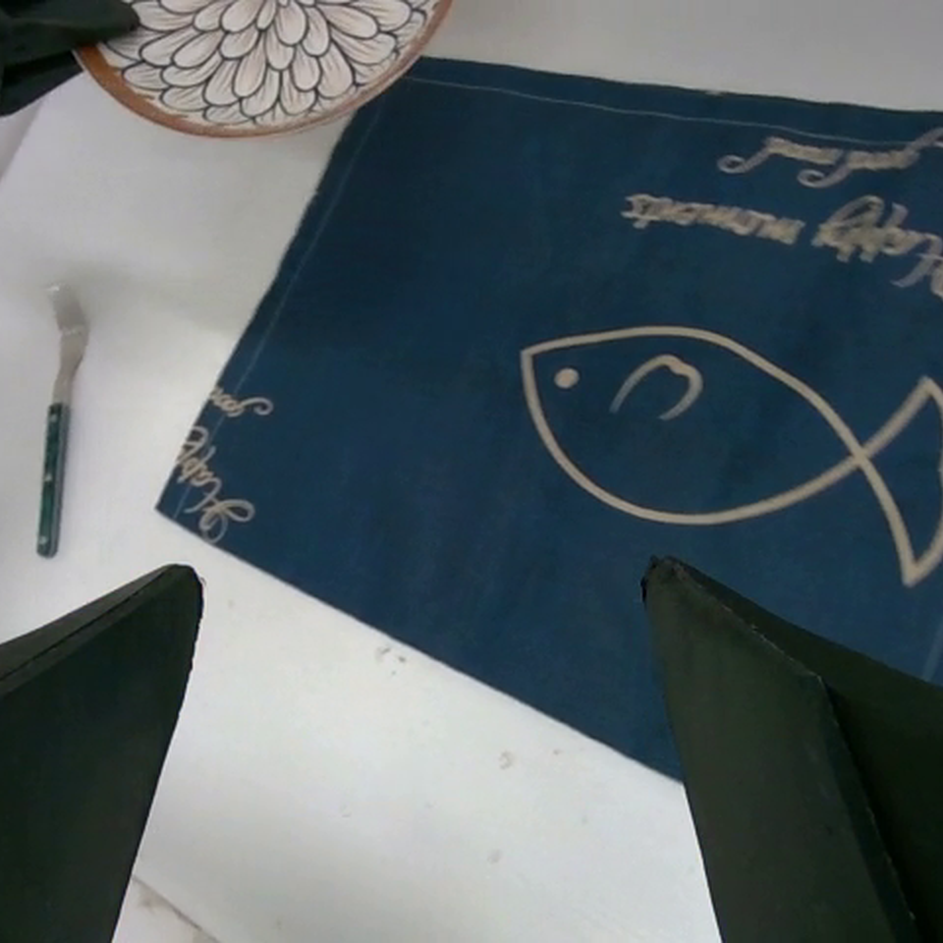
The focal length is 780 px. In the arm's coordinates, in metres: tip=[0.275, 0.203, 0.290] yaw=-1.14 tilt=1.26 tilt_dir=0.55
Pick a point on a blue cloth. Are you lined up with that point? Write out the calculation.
Blue cloth: at (586, 325)
Going straight down, the gripper lands at: (632, 695)
Error right in the picture ~ -0.006 m
Error up in the picture ~ 0.203 m
Picture right, in the arm's axes = (cos(yaw), sin(yaw)) = (cos(-1.14), sin(-1.14)) = (0.418, -0.909)
Picture up, in the arm's axes = (-sin(yaw), cos(yaw)) = (0.909, 0.418)
Move = error right * picture right + error up * picture up = -0.006 * (0.418, -0.909) + 0.203 * (0.909, 0.418) = (0.182, 0.090) m
Target = tip + move = (0.275, 0.203) + (0.182, 0.090) = (0.457, 0.293) m
Length of the move = sqrt(0.182**2 + 0.090**2) = 0.203 m
Lined up (within 0.02 m)? 0.203 >= 0.02, so no
